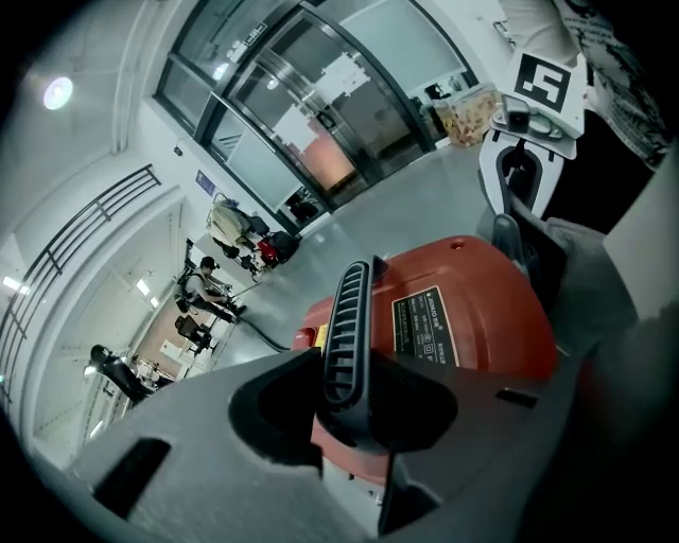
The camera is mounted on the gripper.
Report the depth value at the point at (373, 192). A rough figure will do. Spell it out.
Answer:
One hundred ninety centimetres.
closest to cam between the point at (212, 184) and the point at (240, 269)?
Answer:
The point at (212, 184).
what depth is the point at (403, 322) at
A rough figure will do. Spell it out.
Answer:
Ten centimetres.
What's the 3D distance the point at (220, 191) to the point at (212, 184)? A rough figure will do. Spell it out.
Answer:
Twenty centimetres.
